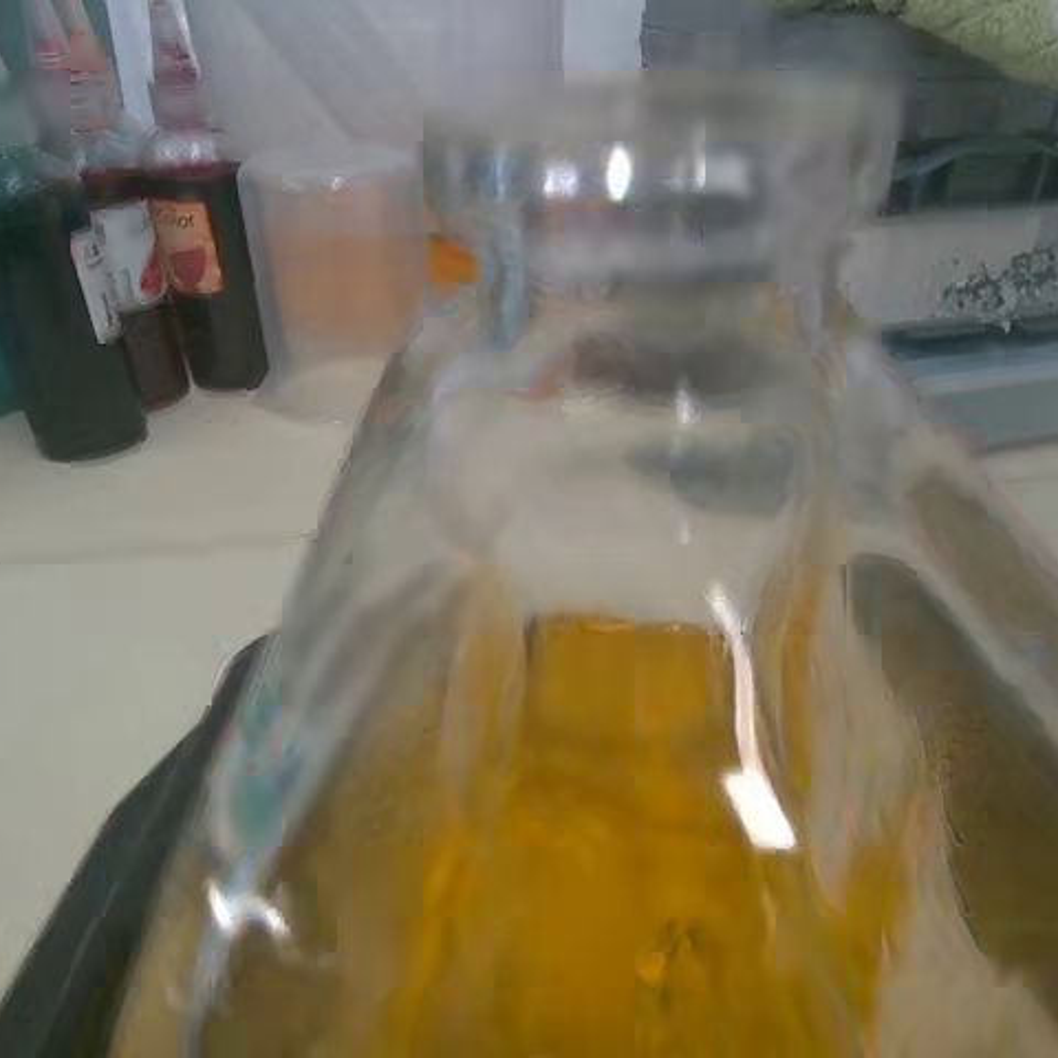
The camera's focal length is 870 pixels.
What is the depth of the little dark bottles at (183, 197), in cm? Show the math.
Physical size: about 3.0 cm
Endpoints: (151, 202), (236, 190)
Size in pixels = sqrt((236 - 151)^2 + (202 - 190)^2) = 86 px
Depth = focal length * physical size / size in pixels = 870 * 3.0 / 86 = 30.3 cm
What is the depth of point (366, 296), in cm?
32.1
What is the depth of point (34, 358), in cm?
28.4
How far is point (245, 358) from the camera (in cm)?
35.1
